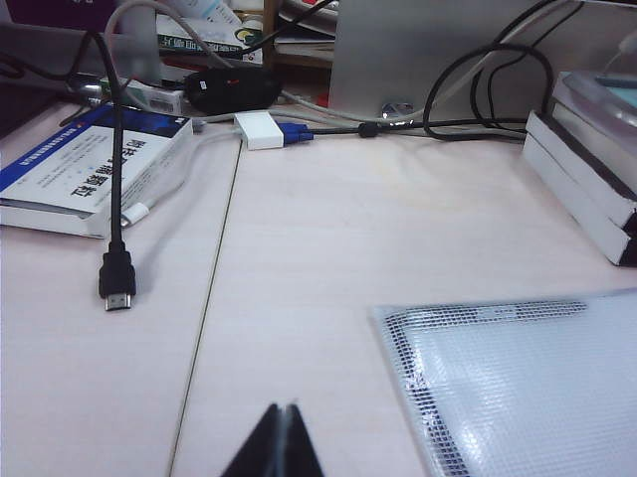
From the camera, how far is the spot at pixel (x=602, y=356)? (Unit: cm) About 28.7 centimeters.
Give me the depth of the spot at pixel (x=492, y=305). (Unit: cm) Roughly 31.4 centimeters from the viewpoint.
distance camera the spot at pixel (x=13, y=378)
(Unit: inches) It's about 9.0 inches away.
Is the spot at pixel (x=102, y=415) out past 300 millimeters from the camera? no
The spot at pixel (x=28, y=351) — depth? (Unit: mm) It's roughly 244 millimeters from the lens.
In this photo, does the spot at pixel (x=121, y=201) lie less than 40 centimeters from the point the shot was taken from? yes
